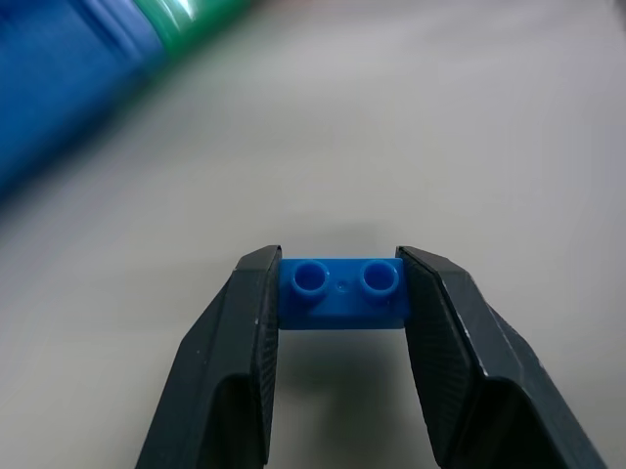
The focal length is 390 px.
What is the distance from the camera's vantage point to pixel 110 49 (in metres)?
0.130

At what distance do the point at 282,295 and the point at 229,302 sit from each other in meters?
0.022

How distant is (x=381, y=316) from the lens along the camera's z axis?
0.089 meters

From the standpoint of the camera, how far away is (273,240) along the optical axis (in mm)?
108

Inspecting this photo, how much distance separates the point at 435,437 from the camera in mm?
70

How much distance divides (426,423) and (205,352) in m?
0.046

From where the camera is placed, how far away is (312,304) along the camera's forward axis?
9.0 centimetres

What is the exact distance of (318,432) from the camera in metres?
0.082

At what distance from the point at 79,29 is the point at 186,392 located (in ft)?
0.405

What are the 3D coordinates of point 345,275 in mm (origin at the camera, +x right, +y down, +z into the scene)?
(8, 9, 92)

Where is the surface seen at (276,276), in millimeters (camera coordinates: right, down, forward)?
(-8, 9, 89)

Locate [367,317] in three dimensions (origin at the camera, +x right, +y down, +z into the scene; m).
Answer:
(0.013, 0.019, 0.090)

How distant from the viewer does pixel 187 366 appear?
0.204ft

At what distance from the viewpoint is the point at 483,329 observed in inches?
2.53

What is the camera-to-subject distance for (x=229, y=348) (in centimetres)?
6.3

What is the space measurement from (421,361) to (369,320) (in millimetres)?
15

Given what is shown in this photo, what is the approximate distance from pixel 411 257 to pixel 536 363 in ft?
0.118
